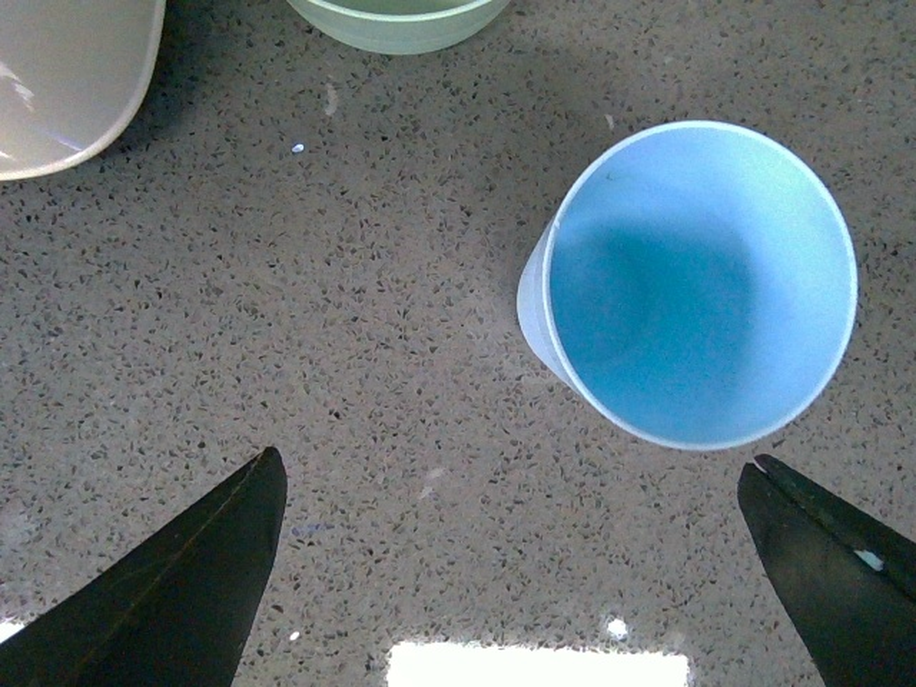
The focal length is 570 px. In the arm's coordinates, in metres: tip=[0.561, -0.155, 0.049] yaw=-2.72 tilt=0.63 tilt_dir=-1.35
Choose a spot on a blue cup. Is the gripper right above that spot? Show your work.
Blue cup: at (739, 332)
Going straight down, the gripper lands at: (433, 437)
Error right in the picture ≈ 0.075 m
Error up in the picture ≈ 0.033 m
Picture right, in the arm's axes = (cos(yaw), sin(yaw)) = (cos(-2.72), sin(-2.72)) = (-0.912, -0.409)
Picture up, in the arm's axes = (-sin(yaw), cos(yaw)) = (0.409, -0.912)
Move = error right × picture right + error up × picture up = 0.075 × (-0.912, -0.409) + 0.033 × (0.409, -0.912) = (-0.055, -0.061) m
Target = tip + move = (0.561, -0.155) + (-0.055, -0.061) = (0.506, -0.216) m
Length of the move = √((-0.055)² + (-0.061)²) = 0.082 m
Lined up (within 0.02 m)? 0.082 ≥ 0.02, so no
